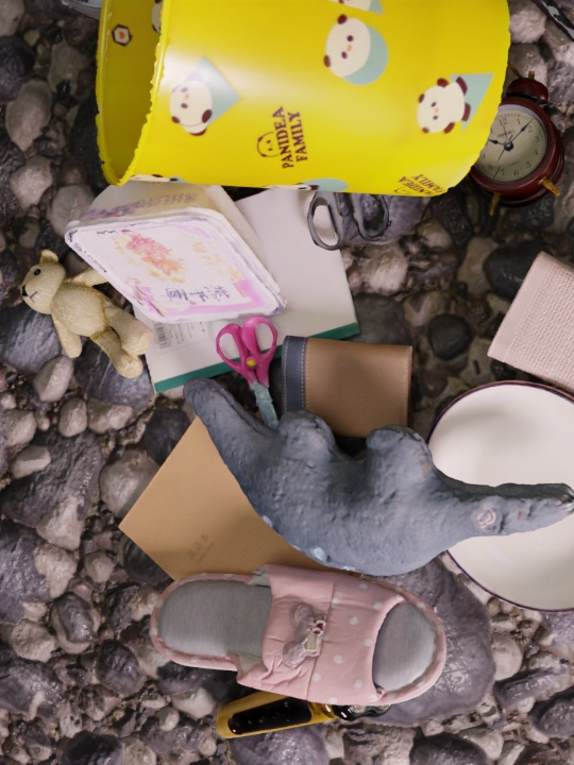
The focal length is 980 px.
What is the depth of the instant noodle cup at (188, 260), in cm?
81.8
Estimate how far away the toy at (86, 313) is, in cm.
90.6
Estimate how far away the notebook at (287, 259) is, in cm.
89.1
